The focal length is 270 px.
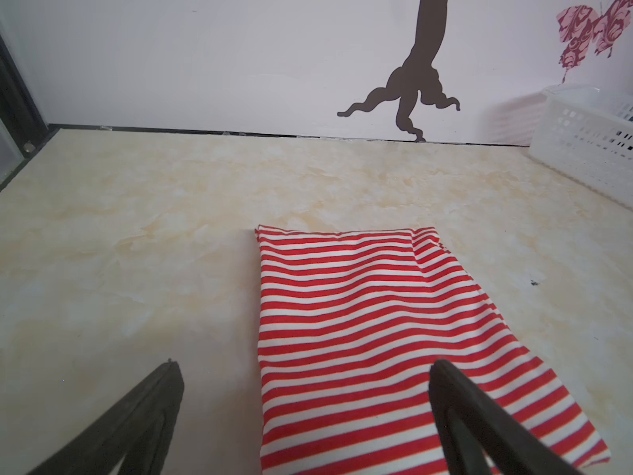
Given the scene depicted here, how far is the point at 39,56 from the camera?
32.1 cm

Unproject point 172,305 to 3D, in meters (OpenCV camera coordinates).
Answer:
(-0.113, 0.049, 0.201)

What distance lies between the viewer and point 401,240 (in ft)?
0.952

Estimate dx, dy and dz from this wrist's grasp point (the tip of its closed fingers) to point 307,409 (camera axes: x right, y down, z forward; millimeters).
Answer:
(0, 49, 67)

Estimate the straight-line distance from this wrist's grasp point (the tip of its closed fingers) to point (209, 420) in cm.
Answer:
10.2

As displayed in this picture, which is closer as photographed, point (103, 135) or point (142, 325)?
point (142, 325)

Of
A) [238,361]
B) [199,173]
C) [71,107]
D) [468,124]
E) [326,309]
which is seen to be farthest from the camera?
[468,124]

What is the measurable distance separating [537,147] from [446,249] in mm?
420

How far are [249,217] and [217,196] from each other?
5.2 cm

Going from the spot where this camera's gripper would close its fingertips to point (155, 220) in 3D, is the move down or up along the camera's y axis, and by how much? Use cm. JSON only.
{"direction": "up", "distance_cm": 6.4}

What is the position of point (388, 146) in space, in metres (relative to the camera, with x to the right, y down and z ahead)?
(0.128, -0.155, 0.485)

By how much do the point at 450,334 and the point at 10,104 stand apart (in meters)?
0.561

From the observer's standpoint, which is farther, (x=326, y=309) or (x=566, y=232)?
(x=566, y=232)

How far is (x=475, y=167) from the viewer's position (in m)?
0.487

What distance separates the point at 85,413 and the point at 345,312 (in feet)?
0.579

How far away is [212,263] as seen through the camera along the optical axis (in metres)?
0.235

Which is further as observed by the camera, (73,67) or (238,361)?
(73,67)

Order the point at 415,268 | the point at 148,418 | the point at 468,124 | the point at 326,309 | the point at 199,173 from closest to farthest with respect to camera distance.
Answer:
the point at 148,418 < the point at 326,309 < the point at 415,268 < the point at 199,173 < the point at 468,124

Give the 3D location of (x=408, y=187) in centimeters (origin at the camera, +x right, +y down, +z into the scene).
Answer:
(13.2, -6.9, 39.4)

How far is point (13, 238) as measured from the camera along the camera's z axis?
0.213m

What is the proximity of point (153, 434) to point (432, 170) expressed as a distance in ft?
1.530

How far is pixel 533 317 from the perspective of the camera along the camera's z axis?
267 millimetres

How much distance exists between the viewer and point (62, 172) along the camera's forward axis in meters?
0.282

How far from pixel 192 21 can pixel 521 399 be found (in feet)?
1.689

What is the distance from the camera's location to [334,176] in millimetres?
378

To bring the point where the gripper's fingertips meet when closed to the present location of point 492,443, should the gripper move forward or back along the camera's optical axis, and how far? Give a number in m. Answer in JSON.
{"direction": "back", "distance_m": 0.027}

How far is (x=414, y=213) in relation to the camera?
1.156ft
